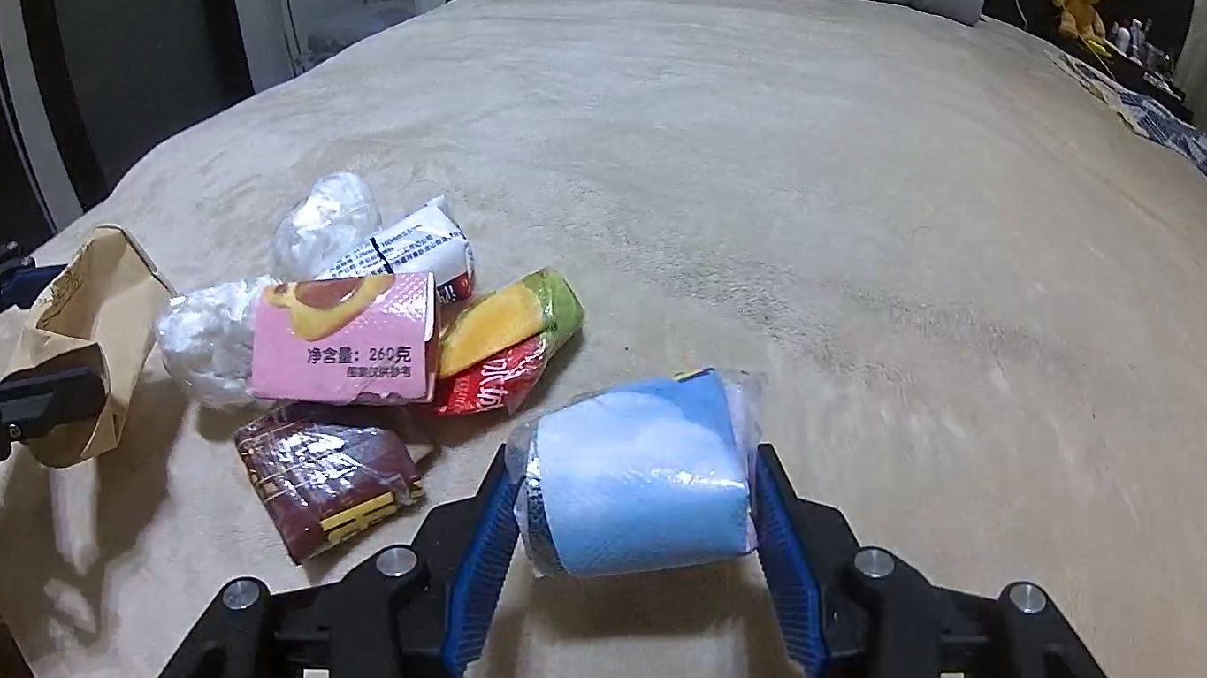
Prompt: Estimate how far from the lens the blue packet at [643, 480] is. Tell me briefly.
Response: The estimated depth of the blue packet at [643, 480] from the camera is 9.3 centimetres.

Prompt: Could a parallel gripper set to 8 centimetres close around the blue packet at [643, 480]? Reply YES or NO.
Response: YES

